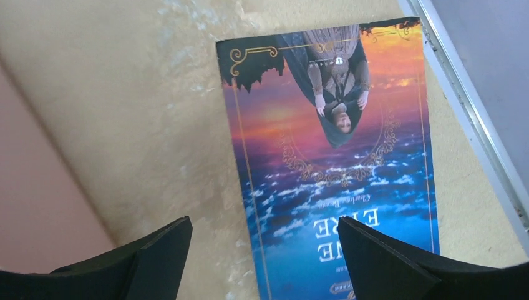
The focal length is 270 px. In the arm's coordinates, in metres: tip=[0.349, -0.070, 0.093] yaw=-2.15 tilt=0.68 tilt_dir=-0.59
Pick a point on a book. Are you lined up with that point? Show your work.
Book: at (324, 87)
Spot straight below the gripper: (264, 200)
Offset right in the image ≈ 0.042 m
Offset up in the image ≈ 0.080 m
Image right, in the arm's axes = (cos(yaw), sin(yaw)) = (cos(-2.15), sin(-2.15)) = (-0.547, -0.837)
Image up, in the arm's axes = (-sin(yaw), cos(yaw)) = (0.837, -0.547)
Move = offset right × image right + offset up × image up = 0.042 × (-0.547, -0.837) + 0.080 × (0.837, -0.547) = (0.044, -0.079) m
Target = tip + move = (0.349, -0.070) + (0.044, -0.079) = (0.393, -0.149) m
Distance to move = √(0.044² + (-0.079)²) = 0.090 m
Lined up (within 0.02 m)? 0.090 ≥ 0.02, so no
